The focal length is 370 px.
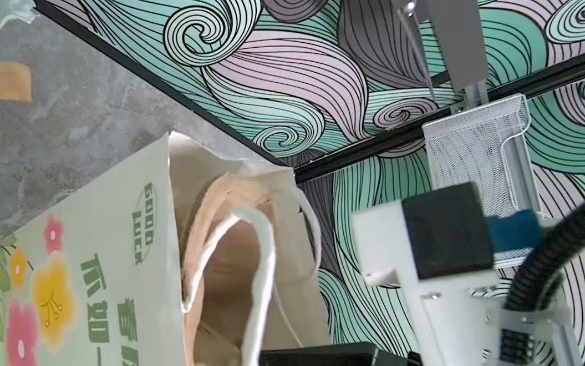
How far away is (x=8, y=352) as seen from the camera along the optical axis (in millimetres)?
221

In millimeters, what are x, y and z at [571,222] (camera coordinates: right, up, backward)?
(84, -14, -139)

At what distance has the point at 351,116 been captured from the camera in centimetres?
83.7

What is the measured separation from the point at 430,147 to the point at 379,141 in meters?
0.142

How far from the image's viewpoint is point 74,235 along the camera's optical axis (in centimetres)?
19.3

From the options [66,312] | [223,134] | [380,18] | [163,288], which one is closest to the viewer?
[163,288]

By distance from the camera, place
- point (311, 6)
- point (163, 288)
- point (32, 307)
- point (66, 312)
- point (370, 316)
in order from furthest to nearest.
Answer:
point (370, 316) → point (311, 6) → point (32, 307) → point (66, 312) → point (163, 288)

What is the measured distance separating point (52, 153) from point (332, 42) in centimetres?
45.0

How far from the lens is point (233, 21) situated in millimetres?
572

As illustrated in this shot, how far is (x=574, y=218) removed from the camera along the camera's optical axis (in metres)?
0.138

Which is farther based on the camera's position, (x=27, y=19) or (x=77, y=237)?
(x=77, y=237)

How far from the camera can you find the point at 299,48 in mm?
647

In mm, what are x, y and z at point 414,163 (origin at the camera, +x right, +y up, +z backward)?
(245, 29, -885)

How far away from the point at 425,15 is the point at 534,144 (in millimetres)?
495

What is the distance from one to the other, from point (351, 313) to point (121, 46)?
0.676m

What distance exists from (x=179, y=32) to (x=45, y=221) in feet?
1.366

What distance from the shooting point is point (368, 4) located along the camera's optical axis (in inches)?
23.83

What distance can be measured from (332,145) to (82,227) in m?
0.763

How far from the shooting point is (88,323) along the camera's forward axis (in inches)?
6.91

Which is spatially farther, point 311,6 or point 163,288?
point 311,6

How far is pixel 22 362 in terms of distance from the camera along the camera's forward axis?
8.22 inches

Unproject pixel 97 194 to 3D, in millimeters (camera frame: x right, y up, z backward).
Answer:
(-105, -5, -185)

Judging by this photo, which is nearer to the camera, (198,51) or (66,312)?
(66,312)
